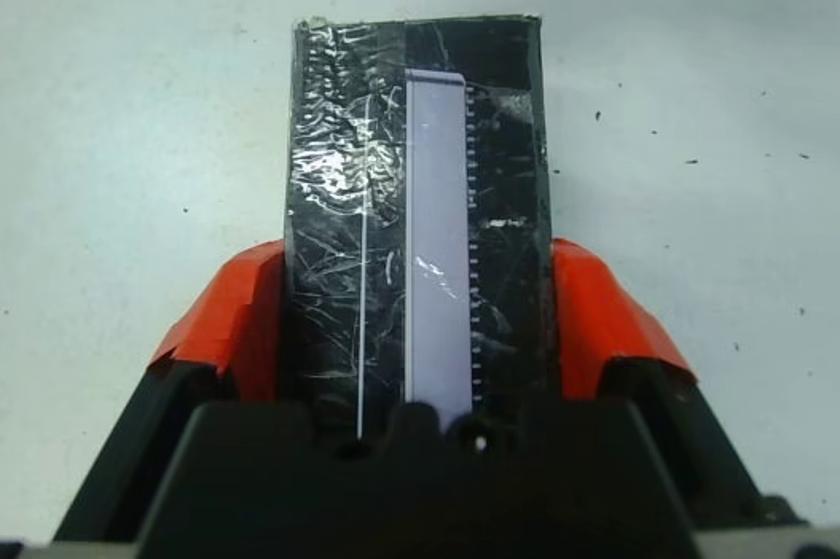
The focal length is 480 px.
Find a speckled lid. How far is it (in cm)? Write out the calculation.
Pixel: (418, 207)
Endpoints: (285, 229), (548, 222)
Span in the image = √((548 − 285)² + (229 − 222)²) = 263 px
True span ≈ 6.1 cm
Depth = focal length × true span / span in the image = 480 × 6.1 / 263 = 11.1 cm
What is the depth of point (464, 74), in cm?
11.8
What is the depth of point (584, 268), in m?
0.105
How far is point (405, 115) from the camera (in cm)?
11.6
